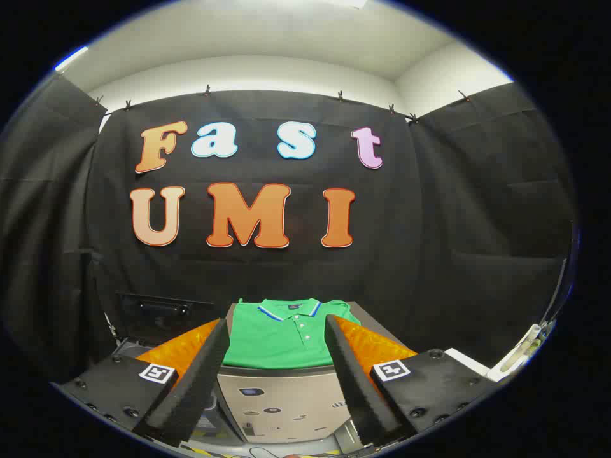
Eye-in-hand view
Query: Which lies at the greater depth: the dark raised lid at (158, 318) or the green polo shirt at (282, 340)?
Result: My answer is the dark raised lid.
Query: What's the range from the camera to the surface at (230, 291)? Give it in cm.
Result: It's about 88.4 cm away.
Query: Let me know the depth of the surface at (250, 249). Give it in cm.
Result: Depth: 90.4 cm.
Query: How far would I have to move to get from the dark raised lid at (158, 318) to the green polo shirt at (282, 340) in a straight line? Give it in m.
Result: About 0.472 m apart.
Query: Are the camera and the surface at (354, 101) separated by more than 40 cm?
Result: Yes
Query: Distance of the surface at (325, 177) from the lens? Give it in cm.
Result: Close to 99.4 cm.
